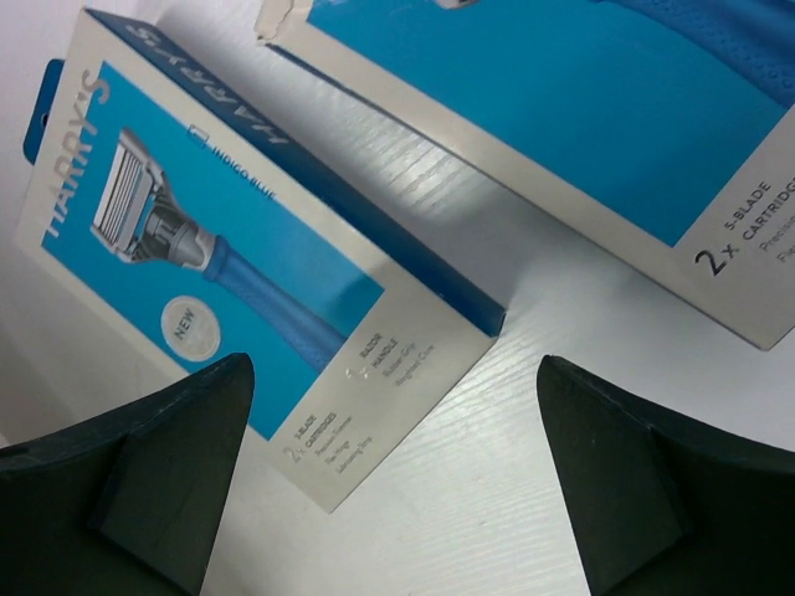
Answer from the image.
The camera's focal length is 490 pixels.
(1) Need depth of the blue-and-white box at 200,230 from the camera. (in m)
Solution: Approx. 0.186 meters
